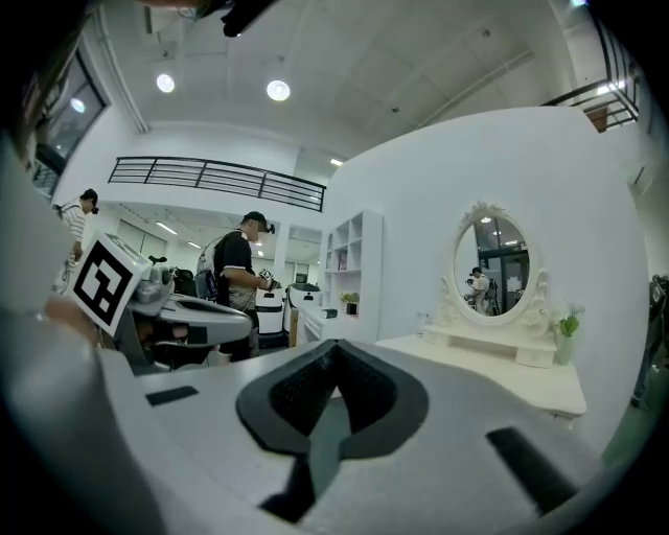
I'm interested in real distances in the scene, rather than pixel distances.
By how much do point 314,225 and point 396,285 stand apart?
2.760 meters

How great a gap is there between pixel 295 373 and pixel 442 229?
1.264m

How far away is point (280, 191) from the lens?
3.503 metres

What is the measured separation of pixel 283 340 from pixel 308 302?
0.738 meters

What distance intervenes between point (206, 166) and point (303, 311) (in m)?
3.995

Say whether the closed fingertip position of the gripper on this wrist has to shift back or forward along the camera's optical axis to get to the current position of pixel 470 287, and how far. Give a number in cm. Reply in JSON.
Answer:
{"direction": "forward", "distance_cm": 67.5}

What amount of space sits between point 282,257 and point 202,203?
2.171 metres

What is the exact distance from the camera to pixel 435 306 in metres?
0.985

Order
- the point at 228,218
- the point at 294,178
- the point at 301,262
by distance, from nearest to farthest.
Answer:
1. the point at 228,218
2. the point at 294,178
3. the point at 301,262

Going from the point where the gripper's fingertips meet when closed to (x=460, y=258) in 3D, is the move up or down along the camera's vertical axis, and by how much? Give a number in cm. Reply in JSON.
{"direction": "up", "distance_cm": 7.6}

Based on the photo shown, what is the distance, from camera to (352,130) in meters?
4.278

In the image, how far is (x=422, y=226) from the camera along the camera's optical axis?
1.175m

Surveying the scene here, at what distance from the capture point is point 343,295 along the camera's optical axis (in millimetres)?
1665

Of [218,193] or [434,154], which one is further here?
[218,193]

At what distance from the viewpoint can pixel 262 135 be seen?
3451 millimetres

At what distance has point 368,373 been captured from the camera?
0.072 metres

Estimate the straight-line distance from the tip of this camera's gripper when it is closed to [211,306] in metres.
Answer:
0.160

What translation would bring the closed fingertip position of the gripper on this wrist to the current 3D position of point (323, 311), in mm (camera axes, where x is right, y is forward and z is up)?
(-127, 1404, -441)

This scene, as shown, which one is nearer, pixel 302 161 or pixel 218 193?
pixel 218 193

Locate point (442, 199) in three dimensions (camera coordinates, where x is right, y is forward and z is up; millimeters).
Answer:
(803, 1014, 481)

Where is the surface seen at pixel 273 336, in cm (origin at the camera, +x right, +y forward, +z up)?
(-99.0, 220.5, -116.4)

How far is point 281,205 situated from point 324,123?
3041mm

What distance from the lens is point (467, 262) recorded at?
819mm

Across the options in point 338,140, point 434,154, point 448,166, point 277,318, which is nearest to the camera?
point 448,166

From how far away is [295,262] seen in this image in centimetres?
542.3

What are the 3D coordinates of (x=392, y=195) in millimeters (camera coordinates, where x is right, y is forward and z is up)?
(594, 1557, 712)
